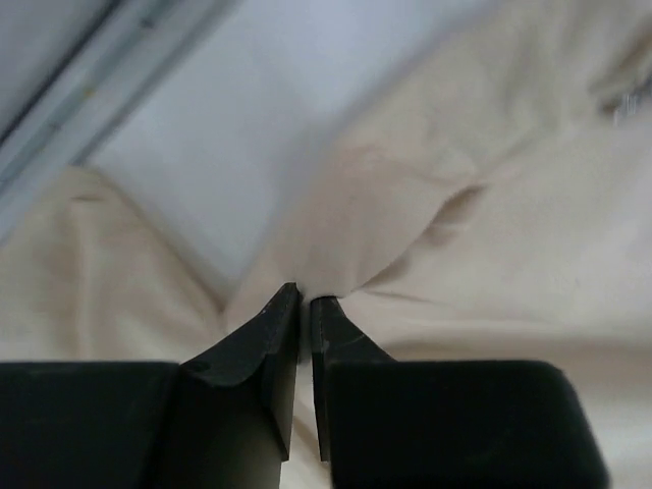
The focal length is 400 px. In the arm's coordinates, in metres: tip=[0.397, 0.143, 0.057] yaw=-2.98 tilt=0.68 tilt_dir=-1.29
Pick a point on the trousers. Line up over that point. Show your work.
Trousers: pixel (510, 204)
Going straight down, the gripper lands at: (321, 273)
Gap right in the picture ≈ 0.081 m
Gap up in the picture ≈ 0.029 m
Picture right, in the arm's axes = (cos(yaw), sin(yaw)) = (cos(-2.98), sin(-2.98)) = (-0.987, -0.161)
Picture up, in the arm's axes = (-sin(yaw), cos(yaw)) = (0.161, -0.987)
Move = gap right × picture right + gap up × picture up = 0.081 × (-0.987, -0.161) + 0.029 × (0.161, -0.987) = (-0.075, -0.042) m
Target = tip + move = (0.397, 0.143) + (-0.075, -0.042) = (0.322, 0.101) m
Length of the move = √((-0.075)² + (-0.042)²) = 0.086 m
Lined up before the move (within 0.02 m)? 0.086 ≥ 0.02, so no
